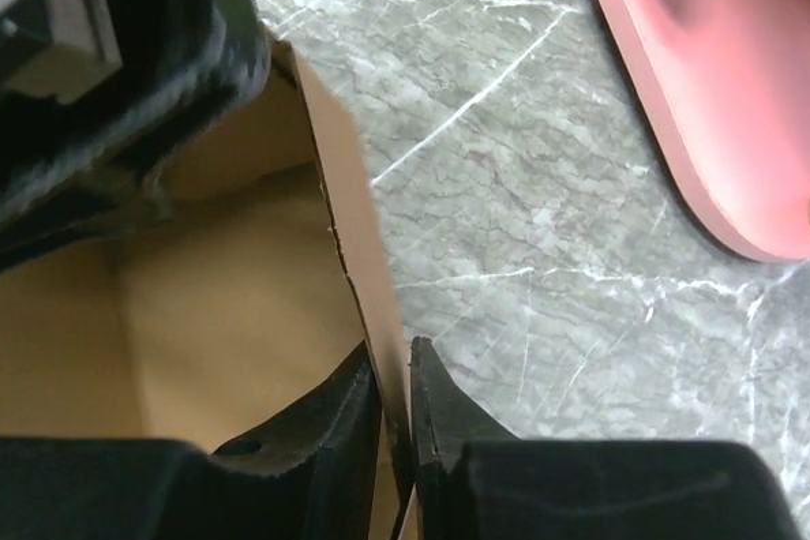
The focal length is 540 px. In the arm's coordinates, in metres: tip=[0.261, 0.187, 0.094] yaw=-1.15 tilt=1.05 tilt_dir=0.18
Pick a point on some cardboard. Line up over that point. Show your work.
Cardboard: at (187, 329)
Where the gripper would land: (394, 351)
Gap right in the image ~ -0.055 m
Gap up in the image ~ 0.007 m
Image right, in the arm's axes = (cos(yaw), sin(yaw)) = (cos(-1.15), sin(-1.15)) = (0.408, -0.913)
Image up, in the arm's axes = (-sin(yaw), cos(yaw)) = (0.913, 0.408)
Move = gap right * image right + gap up * image up = -0.055 * (0.408, -0.913) + 0.007 * (0.913, 0.408) = (-0.016, 0.053) m
Target = tip + move = (0.261, 0.187) + (-0.016, 0.053) = (0.245, 0.240) m
Length of the move = sqrt((-0.016)**2 + 0.053**2) = 0.055 m
Lined up before the move (within 0.02 m)? 0.055 >= 0.02, so no
